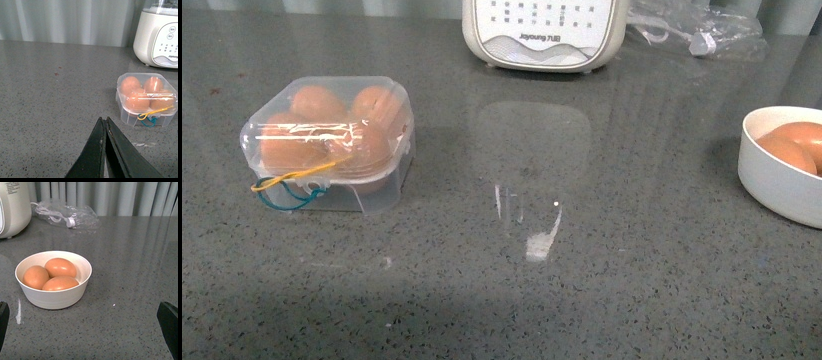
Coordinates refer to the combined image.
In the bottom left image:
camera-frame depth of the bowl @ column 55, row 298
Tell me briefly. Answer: It's about 24.8 centimeters away.
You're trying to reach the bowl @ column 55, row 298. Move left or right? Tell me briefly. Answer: I'm going with left.
